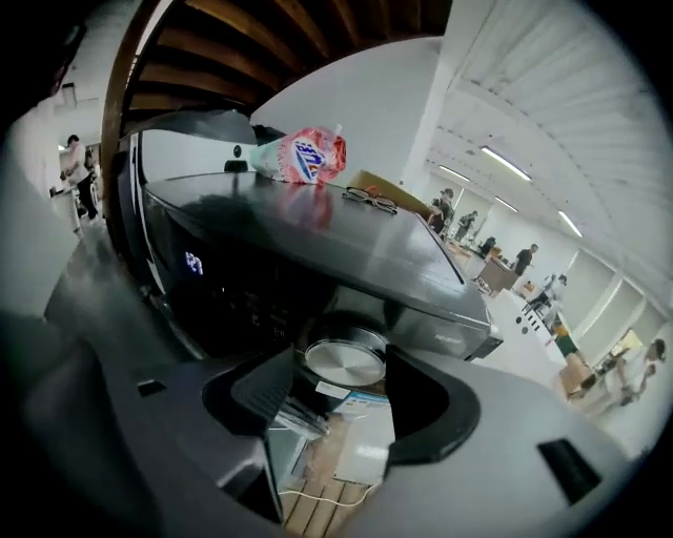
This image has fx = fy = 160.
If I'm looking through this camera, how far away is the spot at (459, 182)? About 4.246m.
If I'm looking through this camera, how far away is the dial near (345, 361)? About 0.104m.
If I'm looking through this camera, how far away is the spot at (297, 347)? About 0.142m.
